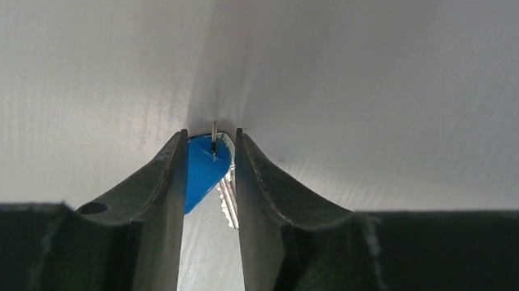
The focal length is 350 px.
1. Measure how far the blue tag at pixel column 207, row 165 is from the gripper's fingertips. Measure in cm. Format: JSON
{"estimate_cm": 1.2}
